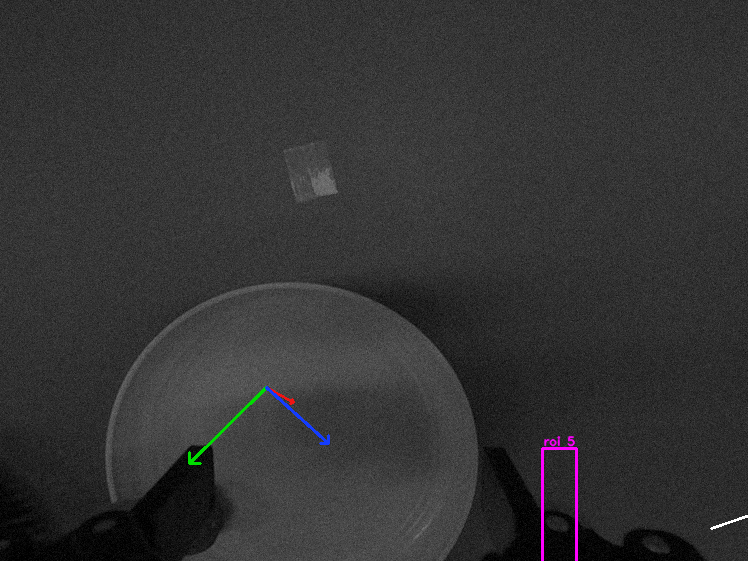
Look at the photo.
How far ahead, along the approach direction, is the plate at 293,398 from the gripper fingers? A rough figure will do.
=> 93 mm forward.
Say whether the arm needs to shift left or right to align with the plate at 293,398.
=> Hmm, left.
